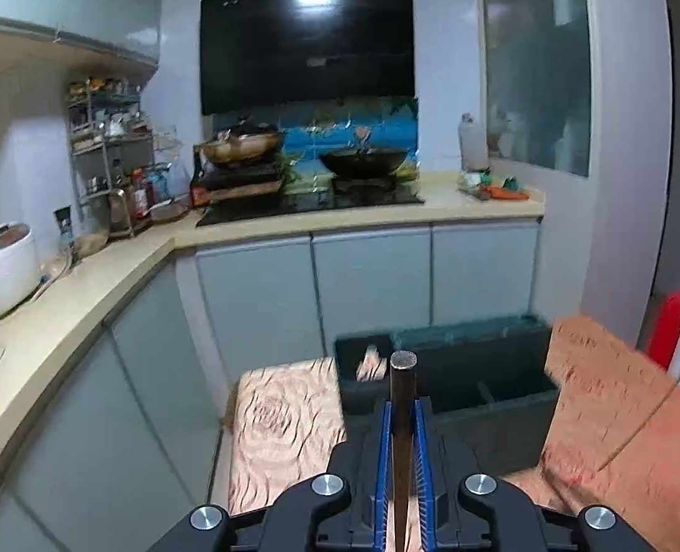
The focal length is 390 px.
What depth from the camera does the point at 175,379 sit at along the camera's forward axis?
1034 millimetres

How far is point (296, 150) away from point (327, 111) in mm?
211

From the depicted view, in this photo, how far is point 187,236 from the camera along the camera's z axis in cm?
112.2

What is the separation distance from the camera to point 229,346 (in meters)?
1.266

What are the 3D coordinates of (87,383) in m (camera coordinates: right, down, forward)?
(-0.492, 0.186, 0.603)

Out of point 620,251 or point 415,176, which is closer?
point 620,251

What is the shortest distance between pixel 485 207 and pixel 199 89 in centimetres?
126.7

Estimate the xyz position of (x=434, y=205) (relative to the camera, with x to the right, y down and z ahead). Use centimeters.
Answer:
(29.1, -22.4, 117.2)

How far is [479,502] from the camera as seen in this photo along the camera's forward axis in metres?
0.061

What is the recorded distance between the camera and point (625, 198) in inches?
33.74

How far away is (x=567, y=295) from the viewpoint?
1.040 metres

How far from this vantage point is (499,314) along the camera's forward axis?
1.286m

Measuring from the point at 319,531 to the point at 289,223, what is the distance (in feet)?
3.636

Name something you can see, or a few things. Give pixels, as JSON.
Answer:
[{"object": "dark tapered chopstick", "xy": [401, 434]}]

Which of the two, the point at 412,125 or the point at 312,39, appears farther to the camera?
the point at 412,125

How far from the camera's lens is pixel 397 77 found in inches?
54.75

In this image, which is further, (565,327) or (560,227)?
(560,227)

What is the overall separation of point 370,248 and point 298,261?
0.728ft
